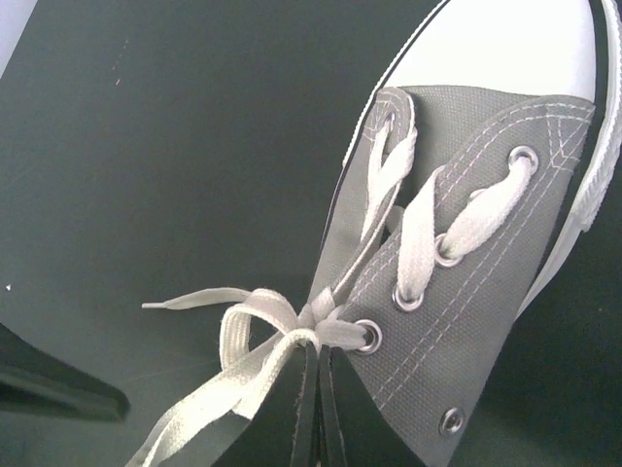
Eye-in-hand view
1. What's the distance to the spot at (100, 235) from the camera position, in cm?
around 27.6 centimeters
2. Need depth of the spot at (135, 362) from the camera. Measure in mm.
around 225 millimeters
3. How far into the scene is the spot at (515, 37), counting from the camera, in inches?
around 4.6 inches
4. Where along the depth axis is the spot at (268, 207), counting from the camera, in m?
around 0.205 meters
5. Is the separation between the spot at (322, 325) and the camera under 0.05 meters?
no
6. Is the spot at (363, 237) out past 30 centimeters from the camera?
no
